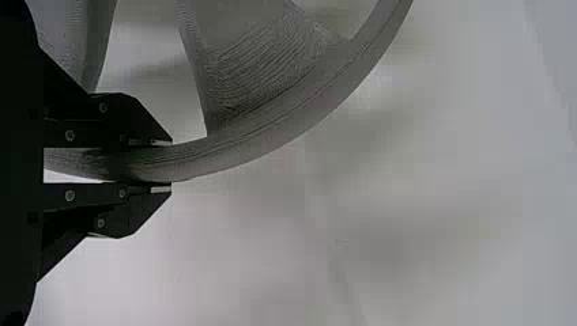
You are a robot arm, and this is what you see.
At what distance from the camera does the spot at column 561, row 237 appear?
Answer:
29.2 centimeters
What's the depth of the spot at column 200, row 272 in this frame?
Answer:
24.5 centimeters
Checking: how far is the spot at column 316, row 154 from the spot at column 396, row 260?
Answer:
12.0 centimeters
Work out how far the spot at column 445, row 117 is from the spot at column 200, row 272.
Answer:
27.1 centimeters
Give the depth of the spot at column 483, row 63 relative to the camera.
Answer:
30.6 centimeters
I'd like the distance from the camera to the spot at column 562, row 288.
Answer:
28.4 centimeters
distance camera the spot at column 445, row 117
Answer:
29.0 centimeters
